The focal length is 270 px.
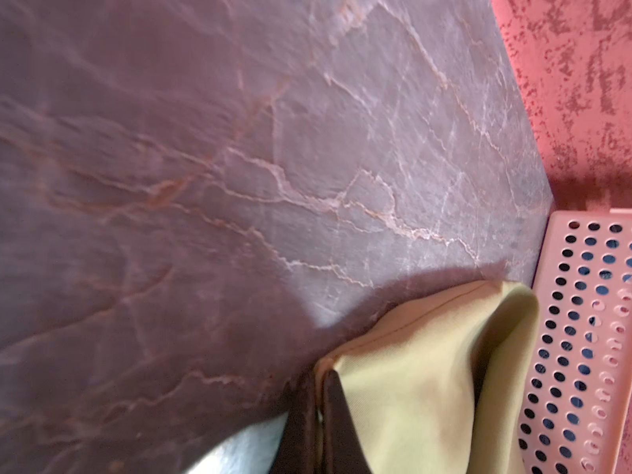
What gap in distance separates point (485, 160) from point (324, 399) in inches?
6.78

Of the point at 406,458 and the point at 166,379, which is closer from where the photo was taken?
the point at 166,379

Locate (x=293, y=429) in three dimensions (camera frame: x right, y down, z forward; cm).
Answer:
(-0.6, 4.6, 6.9)

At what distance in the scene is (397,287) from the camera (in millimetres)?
130

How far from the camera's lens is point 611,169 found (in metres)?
0.274

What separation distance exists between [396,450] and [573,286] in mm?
273

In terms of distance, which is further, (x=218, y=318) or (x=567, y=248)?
(x=567, y=248)

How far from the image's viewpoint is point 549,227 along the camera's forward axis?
30.0 cm

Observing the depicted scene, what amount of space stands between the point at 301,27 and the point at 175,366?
96 mm

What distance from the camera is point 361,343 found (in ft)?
0.360

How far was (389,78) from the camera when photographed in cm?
10.6

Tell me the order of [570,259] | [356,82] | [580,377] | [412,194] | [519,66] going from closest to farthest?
[356,82]
[412,194]
[519,66]
[580,377]
[570,259]

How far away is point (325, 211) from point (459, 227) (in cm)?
11.0

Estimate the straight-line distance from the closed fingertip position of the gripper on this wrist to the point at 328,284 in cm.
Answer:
3.4

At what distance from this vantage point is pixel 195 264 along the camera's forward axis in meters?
0.069

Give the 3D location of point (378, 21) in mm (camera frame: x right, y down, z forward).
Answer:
(23, -75, 98)

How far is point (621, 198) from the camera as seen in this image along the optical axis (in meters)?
0.308

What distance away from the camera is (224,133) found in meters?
0.069

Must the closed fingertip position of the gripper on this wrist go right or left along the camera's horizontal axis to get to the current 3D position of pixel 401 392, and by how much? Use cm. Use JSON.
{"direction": "right", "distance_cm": 4.0}

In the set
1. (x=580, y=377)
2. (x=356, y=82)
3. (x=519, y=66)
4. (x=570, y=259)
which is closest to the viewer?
(x=356, y=82)

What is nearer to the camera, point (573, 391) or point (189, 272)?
point (189, 272)

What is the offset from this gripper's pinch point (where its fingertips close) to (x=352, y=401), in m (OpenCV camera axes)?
(0.015, 0.011, 0.011)

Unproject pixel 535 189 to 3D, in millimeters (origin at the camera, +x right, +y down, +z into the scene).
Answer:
(216, -44, 260)

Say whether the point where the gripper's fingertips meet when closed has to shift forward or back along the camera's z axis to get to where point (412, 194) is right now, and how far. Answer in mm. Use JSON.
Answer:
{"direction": "forward", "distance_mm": 33}

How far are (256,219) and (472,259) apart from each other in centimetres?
16.4

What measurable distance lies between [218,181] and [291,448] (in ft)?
0.209

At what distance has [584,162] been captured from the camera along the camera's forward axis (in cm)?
28.0
